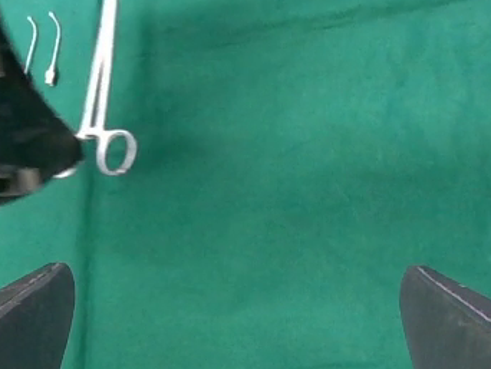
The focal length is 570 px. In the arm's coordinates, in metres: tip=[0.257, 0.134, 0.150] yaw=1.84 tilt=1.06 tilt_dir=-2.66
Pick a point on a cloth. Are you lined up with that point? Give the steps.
Cloth: pixel (391, 63)
Where the gripper would land if lowered vertically: (334, 278)
Error right in the picture ≈ 0.032 m
Error up in the picture ≈ 0.113 m
Picture right, in the arm's axes = (cos(yaw), sin(yaw)) = (cos(1.84), sin(1.84)) = (-0.266, 0.964)
Picture up, in the arm's axes = (-sin(yaw), cos(yaw)) = (-0.964, -0.266)
Move = error right × picture right + error up × picture up = 0.032 × (-0.266, 0.964) + 0.113 × (-0.964, -0.266) = (-0.117, 0.001) m
Target = tip + move = (0.257, 0.134) + (-0.117, 0.001) = (0.140, 0.135) m
Length of the move = √((-0.117)² + 0.001²) = 0.117 m
Lined up (within 0.02 m)? 0.117 ≥ 0.02, so no
